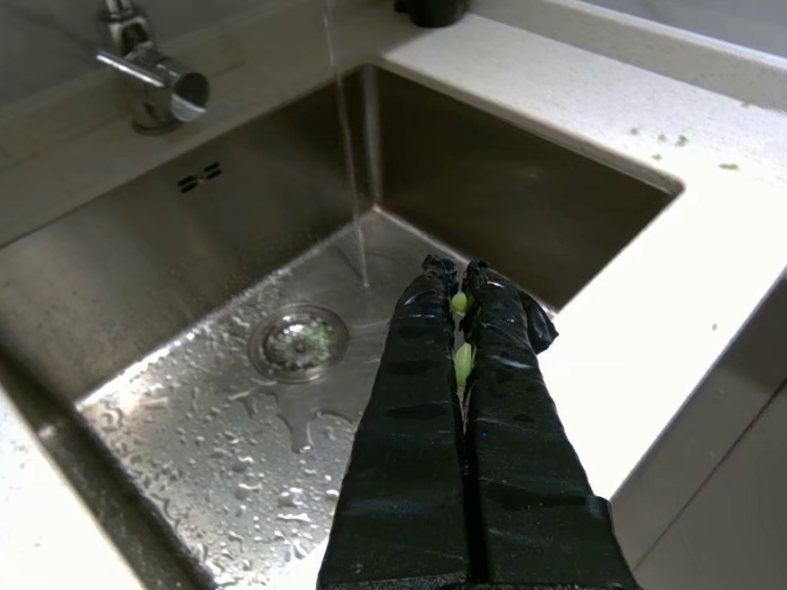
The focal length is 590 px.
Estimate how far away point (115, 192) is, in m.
0.54
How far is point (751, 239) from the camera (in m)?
0.45
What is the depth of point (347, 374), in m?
0.64
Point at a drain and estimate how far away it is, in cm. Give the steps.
Location: (300, 339)
Edge pixels: (249, 343), (347, 343)
Apparent size = 347 − 249 = 98 px
Actual size ≈ 11.1 cm
Distance = focal length × actual size / apparent size = 590 × 11.1 / 98 = 66.8 cm
